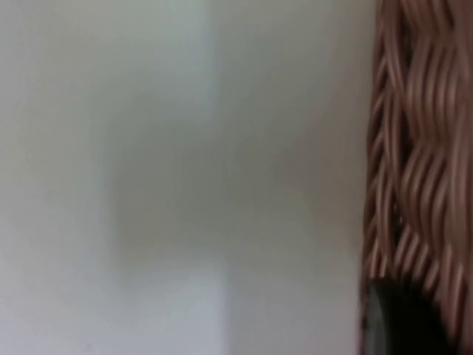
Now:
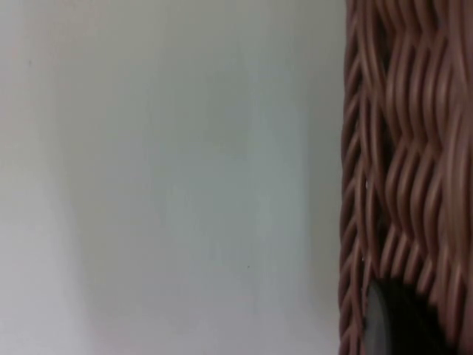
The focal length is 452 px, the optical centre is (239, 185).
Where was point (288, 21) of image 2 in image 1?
out of view
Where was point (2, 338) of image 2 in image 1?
out of view
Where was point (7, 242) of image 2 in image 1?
out of view
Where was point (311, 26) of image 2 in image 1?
out of view
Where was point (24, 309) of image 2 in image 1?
out of view
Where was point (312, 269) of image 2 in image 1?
out of view
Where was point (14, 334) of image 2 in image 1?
out of view
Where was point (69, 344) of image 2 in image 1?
out of view
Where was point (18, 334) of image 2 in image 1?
out of view
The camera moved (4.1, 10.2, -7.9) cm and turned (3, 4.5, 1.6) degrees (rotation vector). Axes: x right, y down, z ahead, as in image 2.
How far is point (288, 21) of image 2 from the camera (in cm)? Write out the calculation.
Match in image 1: out of view, so can't triangulate
Estimated depth ≈ 19.9 cm
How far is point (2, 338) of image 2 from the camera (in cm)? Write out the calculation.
Match in image 1: out of view, so can't triangulate
Estimated depth ≈ 18.4 cm
